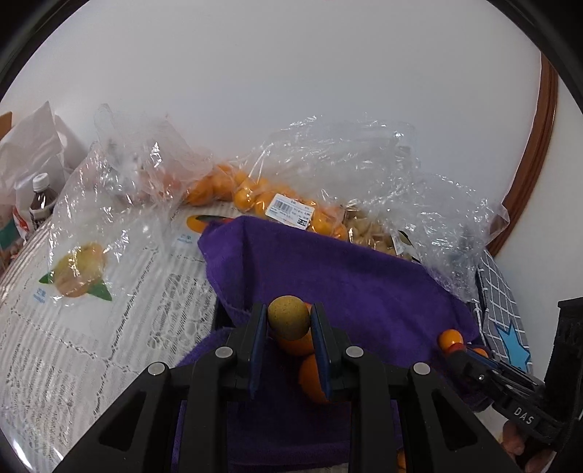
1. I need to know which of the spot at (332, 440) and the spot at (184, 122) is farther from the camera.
The spot at (184, 122)
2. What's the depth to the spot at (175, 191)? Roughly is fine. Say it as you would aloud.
Twenty-two centimetres
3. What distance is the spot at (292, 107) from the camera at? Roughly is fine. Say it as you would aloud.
Thirty-one centimetres
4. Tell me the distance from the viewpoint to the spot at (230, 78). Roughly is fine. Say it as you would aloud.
Twenty-seven centimetres
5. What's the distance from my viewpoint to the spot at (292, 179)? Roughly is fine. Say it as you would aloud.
Thirty-one centimetres
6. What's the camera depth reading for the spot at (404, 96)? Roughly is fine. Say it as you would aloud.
Twenty-nine centimetres
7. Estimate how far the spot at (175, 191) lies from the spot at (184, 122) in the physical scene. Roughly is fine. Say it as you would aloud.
Eighteen centimetres
